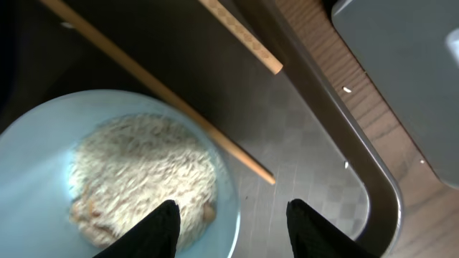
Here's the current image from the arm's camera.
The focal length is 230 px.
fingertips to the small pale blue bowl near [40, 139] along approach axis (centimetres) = 2.8
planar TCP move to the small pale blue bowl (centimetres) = 9.3 left, 1.8 up
